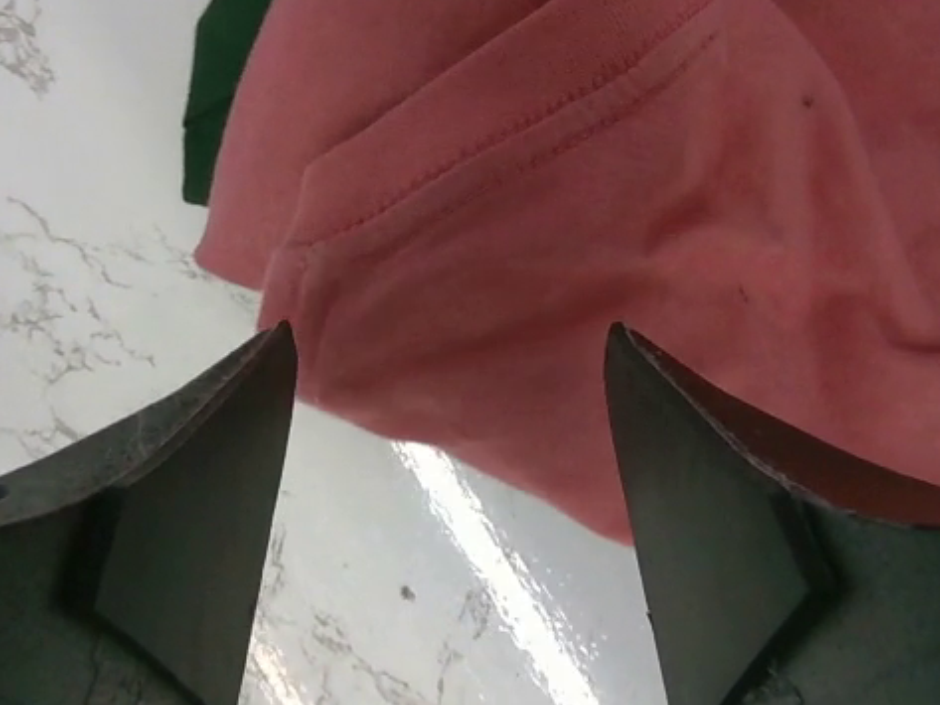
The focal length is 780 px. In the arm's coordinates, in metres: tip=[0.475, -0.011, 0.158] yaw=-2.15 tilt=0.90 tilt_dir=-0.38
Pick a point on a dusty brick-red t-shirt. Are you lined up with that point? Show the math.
Dusty brick-red t-shirt: at (621, 177)
Spot straight below the gripper: (464, 337)
Error right in the picture ≈ 0.032 m
Error up in the picture ≈ 0.033 m
Picture right, in the arm's axes = (cos(yaw), sin(yaw)) = (cos(-2.15), sin(-2.15)) = (-0.547, -0.837)
Picture up, in the arm's axes = (-sin(yaw), cos(yaw)) = (0.837, -0.547)
Move = error right * picture right + error up * picture up = 0.032 * (-0.547, -0.837) + 0.033 * (0.837, -0.547) = (0.010, -0.045) m
New position = tip + move = (0.475, -0.011) + (0.010, -0.045) = (0.485, -0.056) m
Length of the move = sqrt(0.010^2 + (-0.045)^2) = 0.046 m
Lined up (within 0.02 m)? 0.046 >= 0.02, so no
